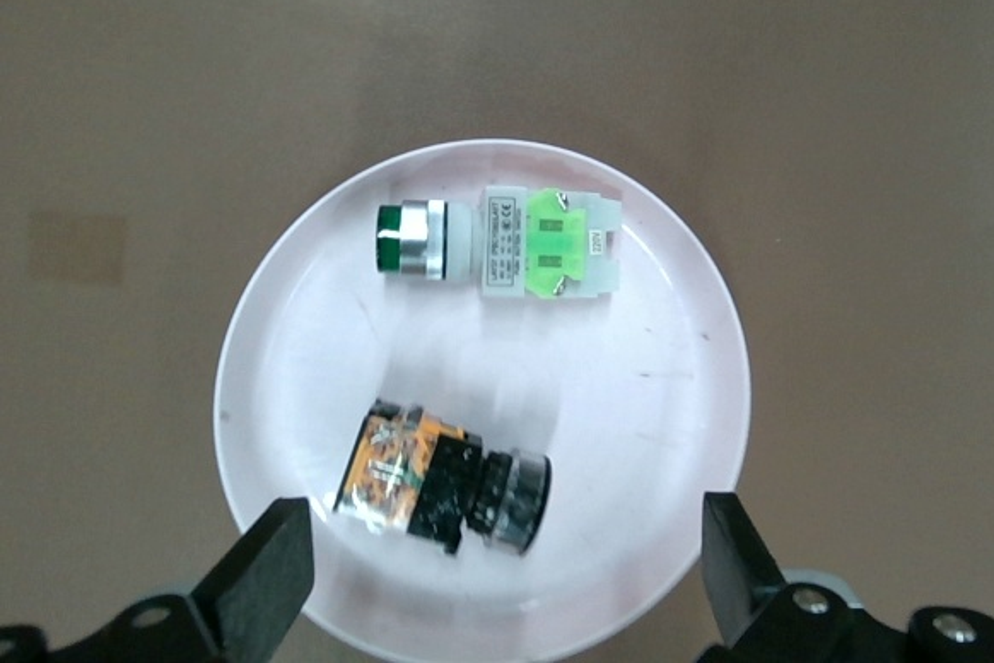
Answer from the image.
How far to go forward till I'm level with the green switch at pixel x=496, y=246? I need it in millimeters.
approximately 58 millimetres
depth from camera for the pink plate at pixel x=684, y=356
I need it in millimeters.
approximately 256 millimetres
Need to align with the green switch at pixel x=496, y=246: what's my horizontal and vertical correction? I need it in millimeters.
8 millimetres to the left and 62 millimetres up
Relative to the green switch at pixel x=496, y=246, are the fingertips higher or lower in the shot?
lower
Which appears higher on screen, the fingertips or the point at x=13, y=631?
the fingertips
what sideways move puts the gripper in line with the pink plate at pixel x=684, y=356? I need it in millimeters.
61 millimetres to the right
